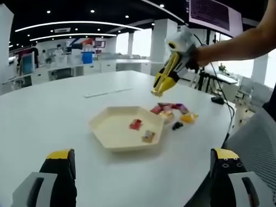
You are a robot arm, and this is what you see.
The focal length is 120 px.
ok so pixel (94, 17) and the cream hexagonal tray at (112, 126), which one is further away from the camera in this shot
pixel (94, 17)

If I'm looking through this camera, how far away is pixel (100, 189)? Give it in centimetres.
16.0 centimetres

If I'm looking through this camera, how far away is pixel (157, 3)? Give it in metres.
2.572 metres

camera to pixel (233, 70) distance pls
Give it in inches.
113.9 inches

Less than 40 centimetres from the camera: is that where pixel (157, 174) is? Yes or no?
yes

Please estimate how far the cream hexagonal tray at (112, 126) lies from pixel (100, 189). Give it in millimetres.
200 millimetres

